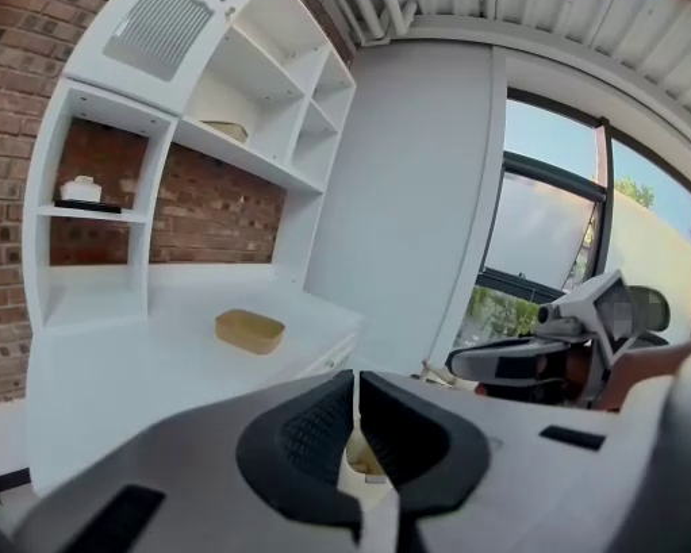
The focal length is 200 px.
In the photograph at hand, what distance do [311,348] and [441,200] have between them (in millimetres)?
1019

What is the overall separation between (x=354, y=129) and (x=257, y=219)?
36.12 inches

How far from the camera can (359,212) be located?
1.247 m

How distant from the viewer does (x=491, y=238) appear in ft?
4.089

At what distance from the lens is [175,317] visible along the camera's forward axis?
478 mm

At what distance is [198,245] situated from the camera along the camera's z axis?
79.0cm

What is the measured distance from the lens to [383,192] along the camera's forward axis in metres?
1.176

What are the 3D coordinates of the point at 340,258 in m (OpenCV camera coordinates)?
(-0.035, -0.114, 1.315)

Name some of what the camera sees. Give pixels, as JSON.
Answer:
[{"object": "daylit dark-framed window", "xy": [544, 217]}]

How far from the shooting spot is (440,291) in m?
1.070

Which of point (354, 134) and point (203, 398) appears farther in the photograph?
point (354, 134)

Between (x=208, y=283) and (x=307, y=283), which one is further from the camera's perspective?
(x=307, y=283)

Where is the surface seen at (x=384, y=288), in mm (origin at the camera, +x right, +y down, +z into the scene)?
(234, 74, 1201)

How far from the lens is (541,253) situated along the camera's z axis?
3.639 ft

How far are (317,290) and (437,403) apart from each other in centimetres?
135.4

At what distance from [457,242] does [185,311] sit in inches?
48.48

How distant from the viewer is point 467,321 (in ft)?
4.253

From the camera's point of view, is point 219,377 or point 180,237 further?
point 180,237
